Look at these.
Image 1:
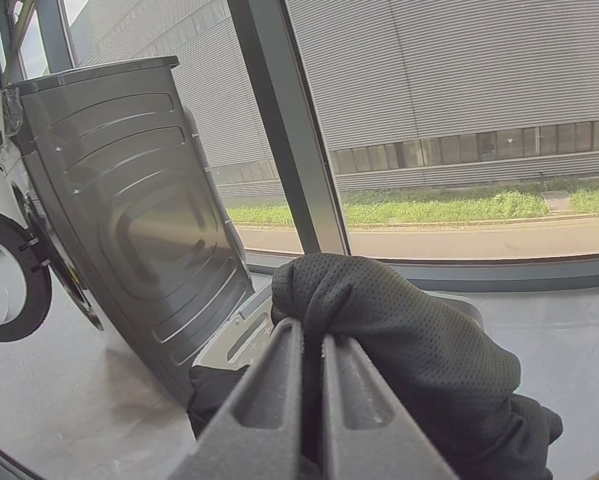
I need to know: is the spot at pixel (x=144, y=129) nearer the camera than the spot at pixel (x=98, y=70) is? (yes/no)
No

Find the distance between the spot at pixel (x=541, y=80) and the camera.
About 16.3 inches.

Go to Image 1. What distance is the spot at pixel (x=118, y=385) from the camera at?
About 33.8 inches from the camera.

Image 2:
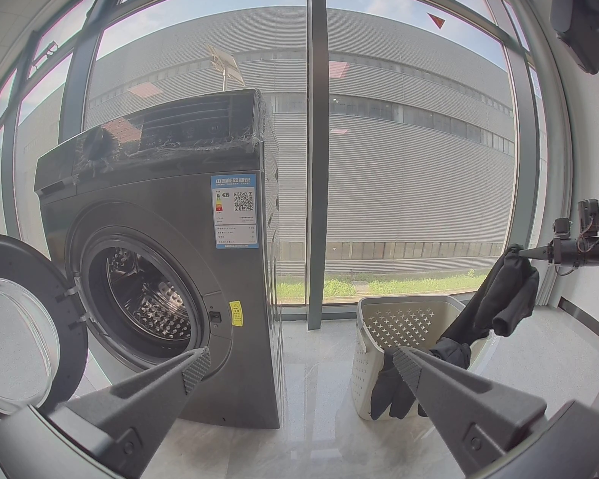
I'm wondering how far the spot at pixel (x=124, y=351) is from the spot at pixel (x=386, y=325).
Estimated: 31.1 inches.

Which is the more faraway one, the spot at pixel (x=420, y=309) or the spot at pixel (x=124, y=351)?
The spot at pixel (x=420, y=309), by depth.

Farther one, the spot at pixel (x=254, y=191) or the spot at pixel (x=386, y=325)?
the spot at pixel (x=386, y=325)

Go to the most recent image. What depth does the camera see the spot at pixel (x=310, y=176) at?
31.8 inches.

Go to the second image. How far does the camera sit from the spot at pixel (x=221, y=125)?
Maybe 9.5 inches.

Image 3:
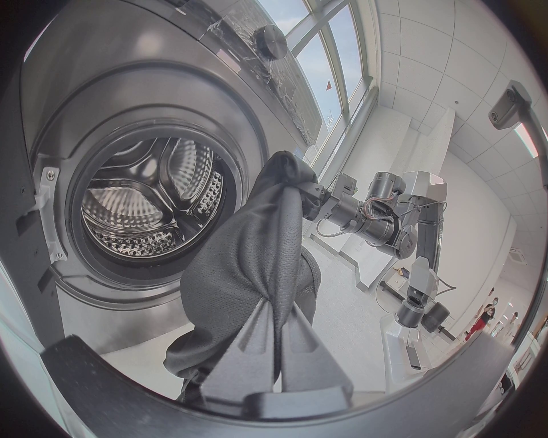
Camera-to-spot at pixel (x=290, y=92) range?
9.3 inches or so.

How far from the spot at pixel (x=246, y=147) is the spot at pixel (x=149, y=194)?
roughly 15.4 inches

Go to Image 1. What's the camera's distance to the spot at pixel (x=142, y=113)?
Maybe 20.9 inches.

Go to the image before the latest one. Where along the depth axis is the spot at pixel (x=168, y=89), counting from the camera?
Approximately 29.1 inches.

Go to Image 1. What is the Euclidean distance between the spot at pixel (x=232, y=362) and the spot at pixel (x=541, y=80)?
Straight line: 32.2 inches.

